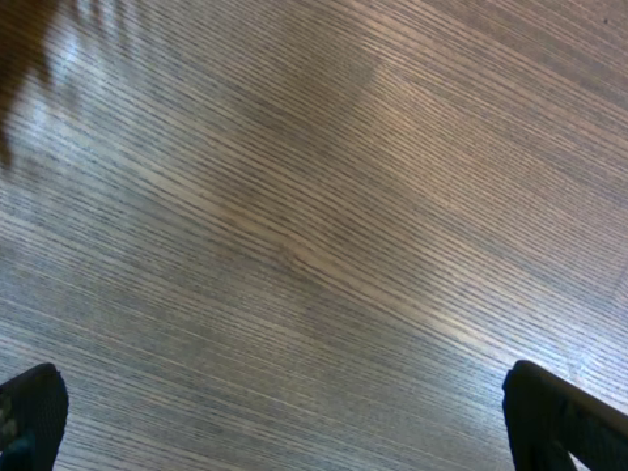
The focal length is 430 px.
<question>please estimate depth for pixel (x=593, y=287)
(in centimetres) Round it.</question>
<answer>22 cm.</answer>
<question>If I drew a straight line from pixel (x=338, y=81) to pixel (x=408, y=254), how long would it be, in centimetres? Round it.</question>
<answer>8 cm.</answer>
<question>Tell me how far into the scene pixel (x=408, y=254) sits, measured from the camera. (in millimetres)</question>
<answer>201 mm.</answer>
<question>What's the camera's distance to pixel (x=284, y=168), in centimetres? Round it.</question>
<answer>19 cm.</answer>
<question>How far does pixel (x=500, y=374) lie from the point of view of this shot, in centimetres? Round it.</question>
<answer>21 cm.</answer>
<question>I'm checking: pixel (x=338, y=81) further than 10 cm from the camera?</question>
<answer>Yes.</answer>
